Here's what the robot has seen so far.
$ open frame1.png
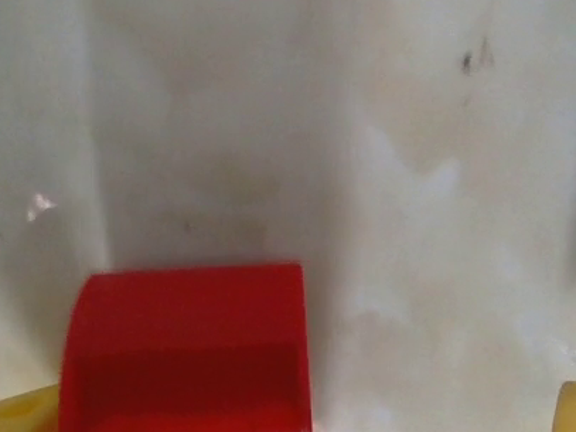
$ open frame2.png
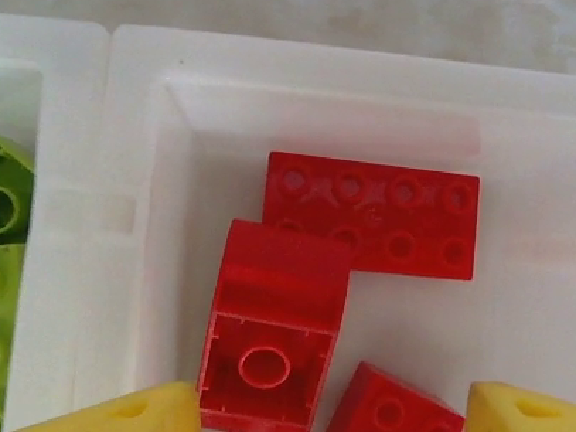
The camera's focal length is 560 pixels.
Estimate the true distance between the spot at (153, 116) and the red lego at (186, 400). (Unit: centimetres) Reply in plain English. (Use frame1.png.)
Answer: That's roughly 4.0 cm.
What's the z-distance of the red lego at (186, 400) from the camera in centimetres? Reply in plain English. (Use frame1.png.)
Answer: Roughly 7.6 cm from the viewpoint.
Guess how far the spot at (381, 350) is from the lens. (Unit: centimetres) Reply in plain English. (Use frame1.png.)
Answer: It's about 9.5 cm away.
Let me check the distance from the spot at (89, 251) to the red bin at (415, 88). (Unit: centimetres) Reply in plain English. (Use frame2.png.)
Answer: About 6.7 cm, straight-line.
